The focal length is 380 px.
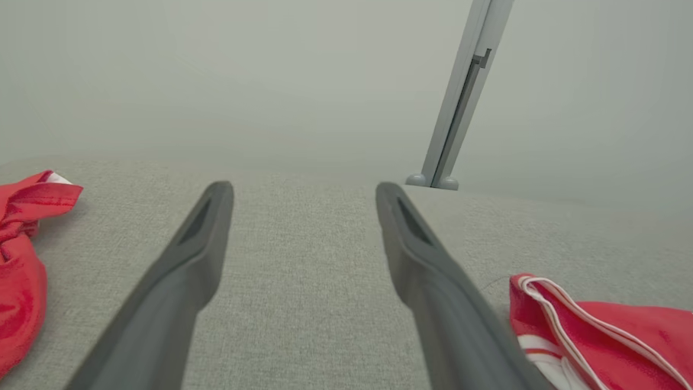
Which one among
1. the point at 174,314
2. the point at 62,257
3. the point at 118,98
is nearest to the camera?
the point at 174,314

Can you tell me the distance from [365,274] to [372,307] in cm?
3.4

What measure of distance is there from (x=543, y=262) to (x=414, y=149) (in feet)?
1.41

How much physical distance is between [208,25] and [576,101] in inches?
27.49

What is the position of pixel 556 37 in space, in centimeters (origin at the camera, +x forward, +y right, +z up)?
(66.5, 37.1, 27.8)

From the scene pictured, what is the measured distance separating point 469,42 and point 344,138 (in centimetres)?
28.5

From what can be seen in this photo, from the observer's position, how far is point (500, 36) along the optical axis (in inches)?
25.99

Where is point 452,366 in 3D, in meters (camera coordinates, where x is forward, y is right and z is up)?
(0.065, 0.017, -0.028)

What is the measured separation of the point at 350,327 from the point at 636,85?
2.517 feet

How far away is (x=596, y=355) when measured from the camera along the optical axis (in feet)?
0.79

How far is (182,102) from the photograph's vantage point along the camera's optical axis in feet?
2.27

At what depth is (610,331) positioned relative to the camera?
247 mm

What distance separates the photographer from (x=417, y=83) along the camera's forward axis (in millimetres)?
695

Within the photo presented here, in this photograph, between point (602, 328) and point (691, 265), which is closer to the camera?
point (602, 328)

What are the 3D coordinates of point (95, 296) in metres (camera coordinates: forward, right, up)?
(0.249, -0.174, -0.071)

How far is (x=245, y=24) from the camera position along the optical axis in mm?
621

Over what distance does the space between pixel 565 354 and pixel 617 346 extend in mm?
39

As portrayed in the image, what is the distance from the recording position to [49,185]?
0.29m

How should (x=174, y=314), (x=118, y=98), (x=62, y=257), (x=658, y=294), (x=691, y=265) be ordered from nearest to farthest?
(x=174, y=314)
(x=62, y=257)
(x=658, y=294)
(x=691, y=265)
(x=118, y=98)

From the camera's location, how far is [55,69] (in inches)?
25.25

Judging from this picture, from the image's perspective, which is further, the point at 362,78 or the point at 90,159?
the point at 362,78

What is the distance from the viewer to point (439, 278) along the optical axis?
0.07 metres

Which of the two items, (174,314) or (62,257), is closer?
(174,314)
